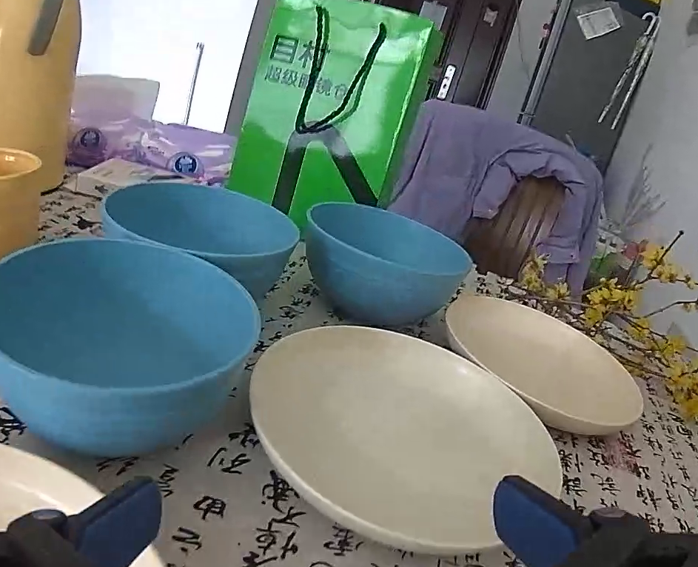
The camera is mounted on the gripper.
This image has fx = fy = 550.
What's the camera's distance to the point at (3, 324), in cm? 25.1
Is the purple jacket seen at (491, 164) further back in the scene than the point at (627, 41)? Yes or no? No
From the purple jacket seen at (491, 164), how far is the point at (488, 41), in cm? 386.8
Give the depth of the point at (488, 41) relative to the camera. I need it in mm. 4456
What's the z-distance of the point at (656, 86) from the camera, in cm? 236.8
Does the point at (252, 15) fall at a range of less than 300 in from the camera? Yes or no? Yes
